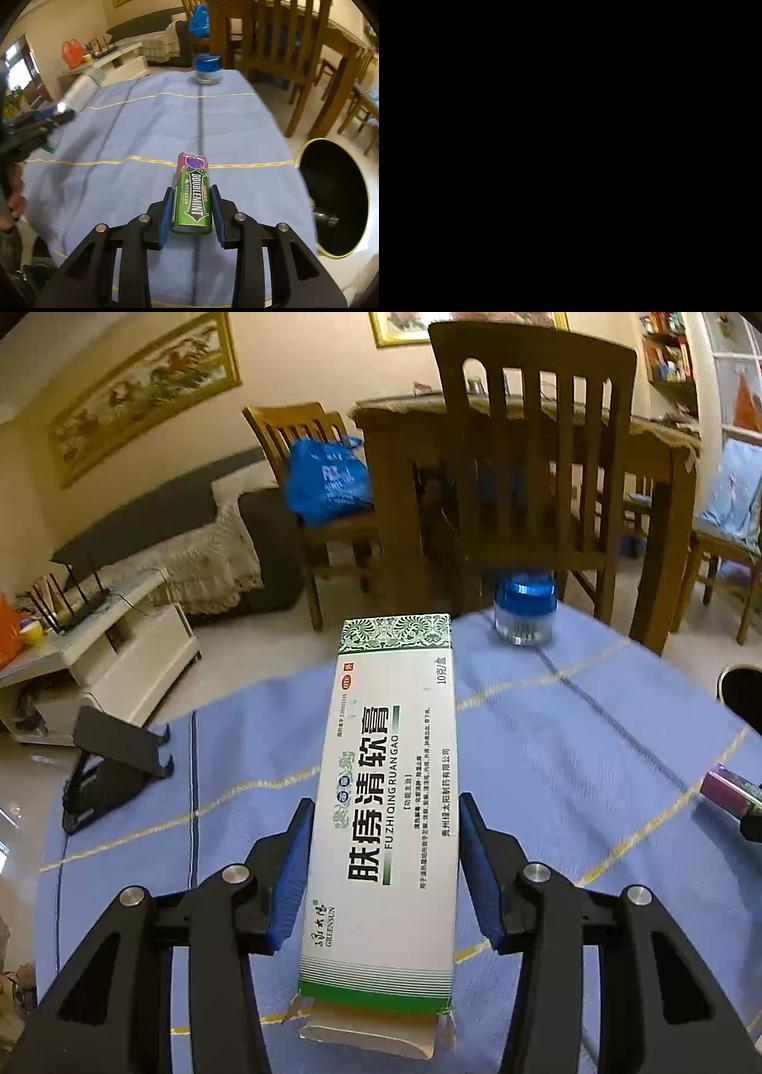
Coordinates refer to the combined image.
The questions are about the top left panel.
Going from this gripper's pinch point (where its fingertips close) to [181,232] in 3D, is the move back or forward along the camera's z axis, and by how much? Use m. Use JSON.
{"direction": "back", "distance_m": 0.029}

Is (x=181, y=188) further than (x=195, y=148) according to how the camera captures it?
No

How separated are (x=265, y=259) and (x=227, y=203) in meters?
0.083

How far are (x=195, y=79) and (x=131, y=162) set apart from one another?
0.800 ft

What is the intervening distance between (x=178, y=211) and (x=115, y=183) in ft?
0.369

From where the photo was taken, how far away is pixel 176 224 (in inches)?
3.63

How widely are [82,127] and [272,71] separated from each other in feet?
2.561

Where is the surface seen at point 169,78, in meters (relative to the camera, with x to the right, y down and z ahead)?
(-0.054, -0.183, 0.322)

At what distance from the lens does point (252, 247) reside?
53 mm

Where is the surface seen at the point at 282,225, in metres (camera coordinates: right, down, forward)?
(0.053, 0.042, 0.063)

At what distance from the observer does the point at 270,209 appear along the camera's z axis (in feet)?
0.436

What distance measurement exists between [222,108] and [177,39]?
59.92 inches

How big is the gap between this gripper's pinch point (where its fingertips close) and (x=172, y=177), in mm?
46

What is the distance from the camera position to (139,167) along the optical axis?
0.177 metres

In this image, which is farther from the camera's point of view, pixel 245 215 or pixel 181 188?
pixel 181 188

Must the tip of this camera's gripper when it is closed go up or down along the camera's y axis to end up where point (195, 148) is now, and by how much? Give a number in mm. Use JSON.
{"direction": "up", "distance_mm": 42}

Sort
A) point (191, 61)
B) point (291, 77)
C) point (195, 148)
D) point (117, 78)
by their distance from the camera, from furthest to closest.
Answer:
point (191, 61) → point (117, 78) → point (291, 77) → point (195, 148)

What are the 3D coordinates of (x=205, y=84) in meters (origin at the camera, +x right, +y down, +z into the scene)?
(0.032, -0.154, 0.300)

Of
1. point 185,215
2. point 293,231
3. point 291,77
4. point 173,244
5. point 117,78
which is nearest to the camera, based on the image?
point 293,231

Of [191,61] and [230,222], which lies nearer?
[230,222]

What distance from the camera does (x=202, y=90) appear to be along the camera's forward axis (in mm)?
284

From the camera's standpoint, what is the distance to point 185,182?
11.6cm

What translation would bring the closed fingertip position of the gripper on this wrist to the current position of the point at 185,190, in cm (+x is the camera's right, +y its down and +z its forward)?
(-0.6, -0.7, -1.9)

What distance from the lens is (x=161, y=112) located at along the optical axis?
24.5 cm

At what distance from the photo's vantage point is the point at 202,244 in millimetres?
119

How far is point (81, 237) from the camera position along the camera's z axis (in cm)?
12.1

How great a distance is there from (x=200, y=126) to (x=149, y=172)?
4.05 inches
